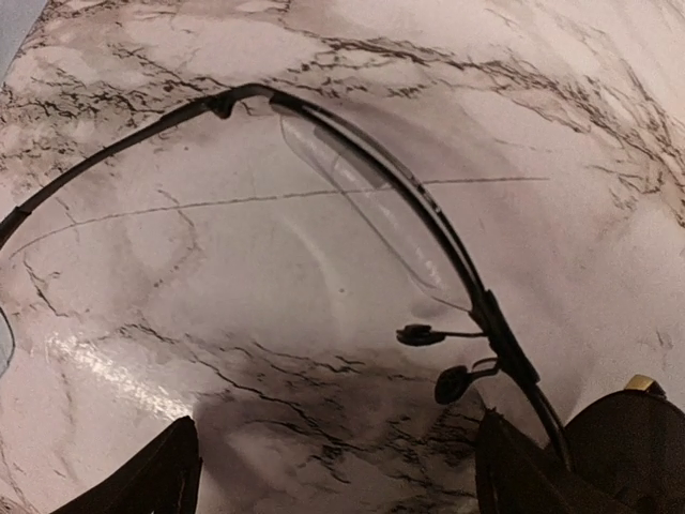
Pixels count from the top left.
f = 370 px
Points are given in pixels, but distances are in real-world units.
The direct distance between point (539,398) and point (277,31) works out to 145 mm.
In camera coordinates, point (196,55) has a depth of 104 mm.
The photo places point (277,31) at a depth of 105 mm.
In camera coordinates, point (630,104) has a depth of 107 mm.
